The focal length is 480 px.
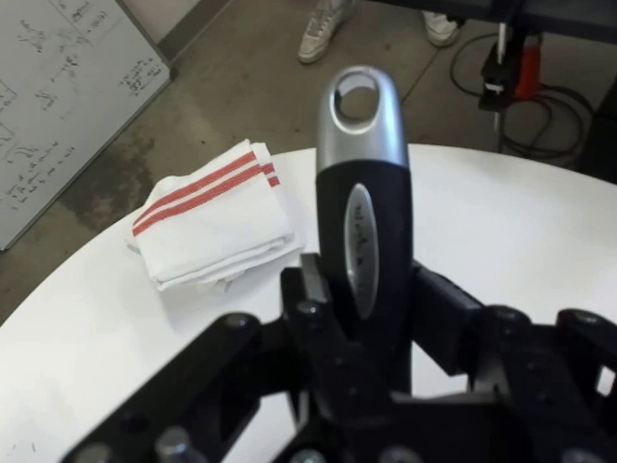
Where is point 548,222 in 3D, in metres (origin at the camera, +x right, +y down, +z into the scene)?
(0.192, -0.007, 0.404)

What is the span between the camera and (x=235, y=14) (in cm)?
194.3

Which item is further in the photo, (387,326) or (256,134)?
(256,134)

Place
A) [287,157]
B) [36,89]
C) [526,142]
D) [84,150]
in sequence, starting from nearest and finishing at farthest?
[287,157] → [526,142] → [36,89] → [84,150]

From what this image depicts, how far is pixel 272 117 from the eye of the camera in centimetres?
166.4

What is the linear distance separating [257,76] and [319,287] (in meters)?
1.739

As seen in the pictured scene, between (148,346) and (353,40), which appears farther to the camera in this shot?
(353,40)

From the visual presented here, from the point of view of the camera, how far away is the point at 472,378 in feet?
0.364

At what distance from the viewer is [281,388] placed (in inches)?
4.87

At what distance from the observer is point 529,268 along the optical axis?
39.5 centimetres

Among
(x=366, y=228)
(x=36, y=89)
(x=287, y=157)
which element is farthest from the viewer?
(x=36, y=89)

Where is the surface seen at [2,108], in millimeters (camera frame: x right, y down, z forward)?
(-988, -396, 1473)

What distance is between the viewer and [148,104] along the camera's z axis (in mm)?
1885

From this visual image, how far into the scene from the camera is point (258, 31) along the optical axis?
1.858 m

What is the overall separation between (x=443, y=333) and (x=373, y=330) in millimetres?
20

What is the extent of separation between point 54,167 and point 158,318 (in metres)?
1.516

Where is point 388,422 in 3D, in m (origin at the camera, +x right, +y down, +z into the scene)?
(0.014, 0.033, 0.084)

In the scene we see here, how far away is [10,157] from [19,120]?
140 mm

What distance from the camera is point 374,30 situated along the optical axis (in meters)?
1.659

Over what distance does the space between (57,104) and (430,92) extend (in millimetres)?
1242

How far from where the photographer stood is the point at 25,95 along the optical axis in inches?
59.27

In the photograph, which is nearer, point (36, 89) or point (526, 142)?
point (526, 142)

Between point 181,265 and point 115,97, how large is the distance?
5.106 ft
